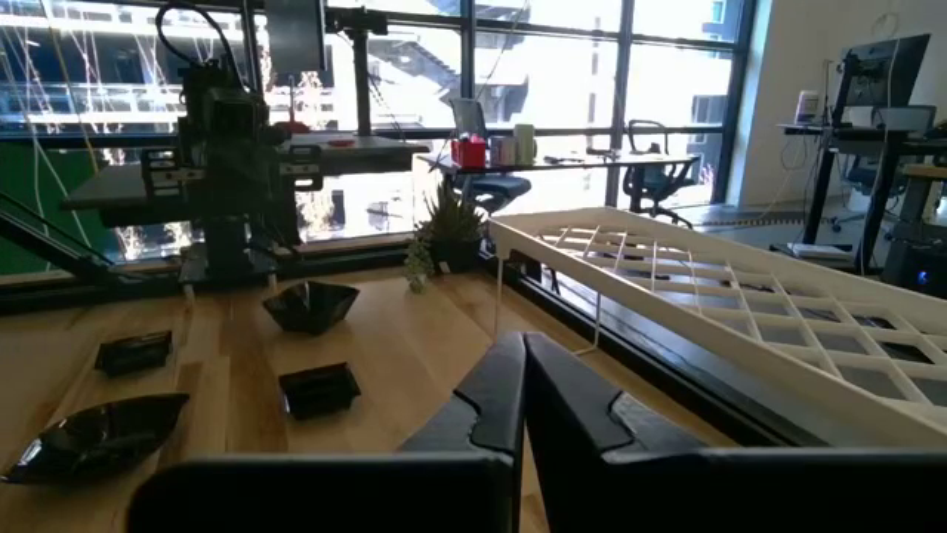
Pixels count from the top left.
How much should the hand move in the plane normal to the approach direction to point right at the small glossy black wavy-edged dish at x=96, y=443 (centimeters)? Left: 30.1 centimeters, down: 19.5 centimeters.
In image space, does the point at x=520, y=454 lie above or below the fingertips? Below.
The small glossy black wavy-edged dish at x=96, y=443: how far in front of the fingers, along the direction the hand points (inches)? 7.5 inches.
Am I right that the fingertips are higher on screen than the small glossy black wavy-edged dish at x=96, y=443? Yes.
